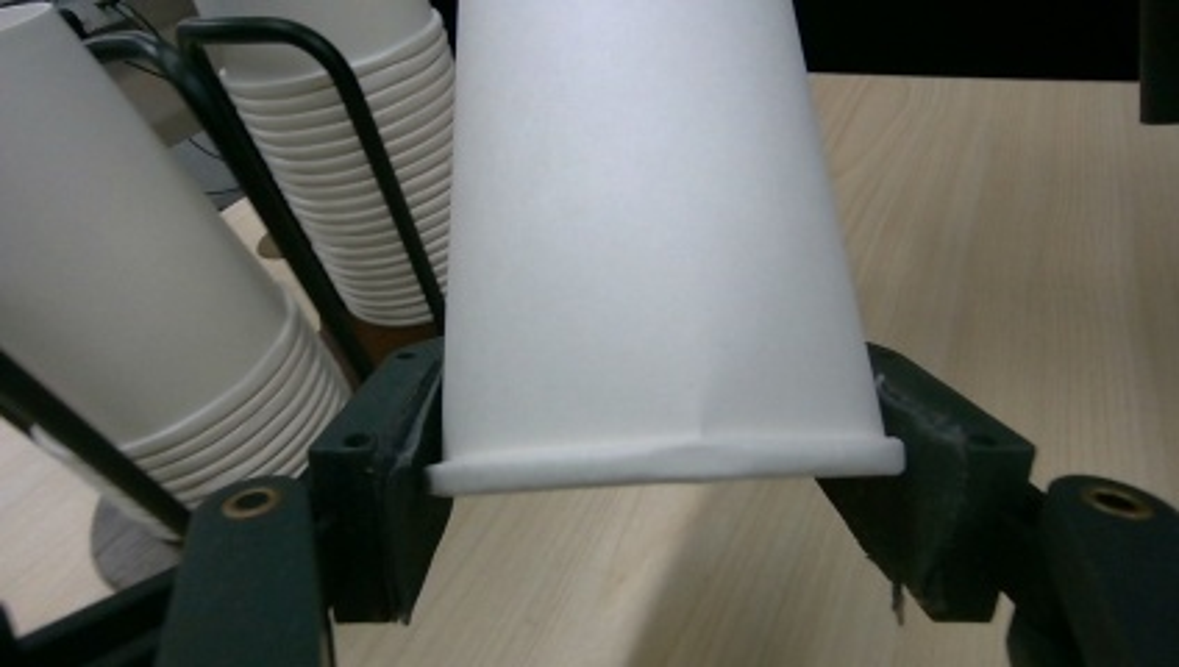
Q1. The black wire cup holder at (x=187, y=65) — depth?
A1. Approximately 137 mm

